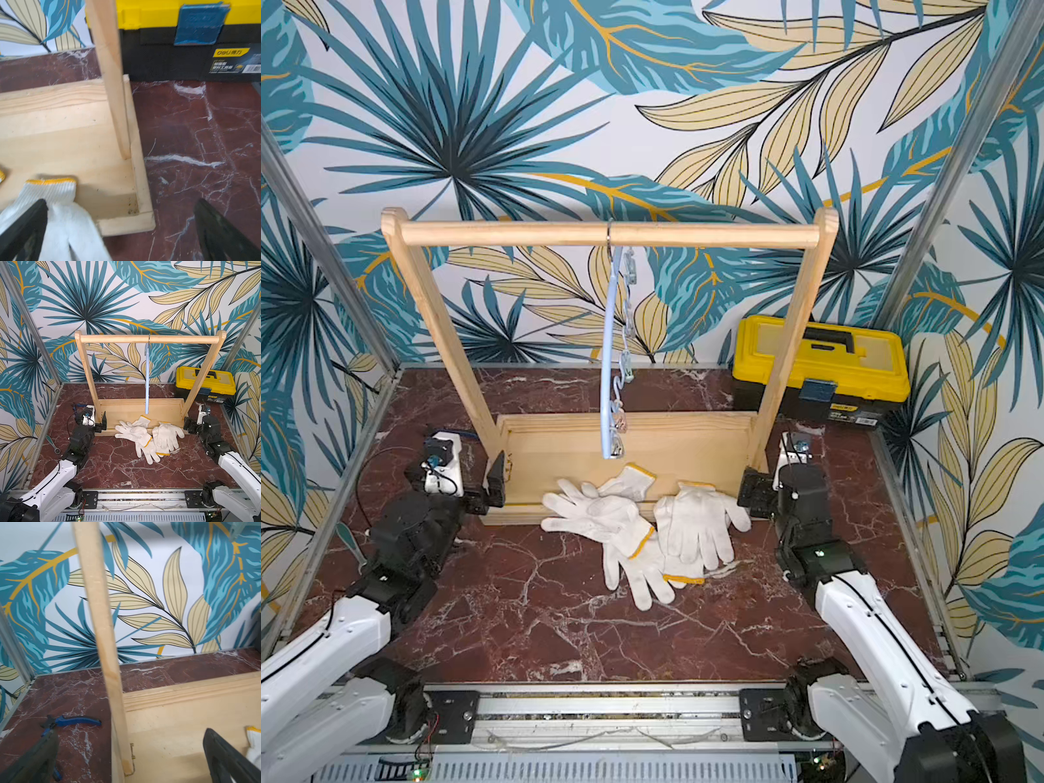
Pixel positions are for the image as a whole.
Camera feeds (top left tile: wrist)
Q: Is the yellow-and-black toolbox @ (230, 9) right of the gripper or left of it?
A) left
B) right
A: B
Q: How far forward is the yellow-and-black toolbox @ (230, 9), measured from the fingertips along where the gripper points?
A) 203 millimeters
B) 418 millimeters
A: A
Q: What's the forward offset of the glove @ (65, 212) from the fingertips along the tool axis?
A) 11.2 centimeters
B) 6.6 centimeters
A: B
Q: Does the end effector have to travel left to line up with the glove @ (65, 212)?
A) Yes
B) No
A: A
